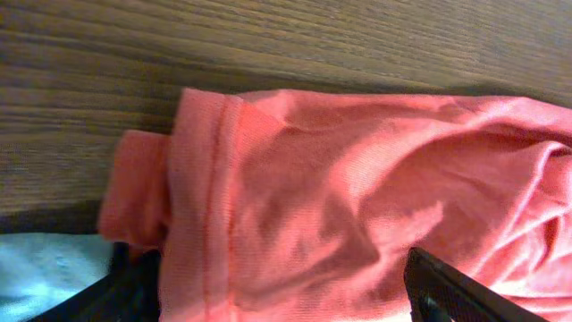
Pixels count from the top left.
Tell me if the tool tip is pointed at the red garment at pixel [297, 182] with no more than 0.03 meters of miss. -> yes
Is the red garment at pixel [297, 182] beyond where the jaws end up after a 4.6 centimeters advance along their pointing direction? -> no
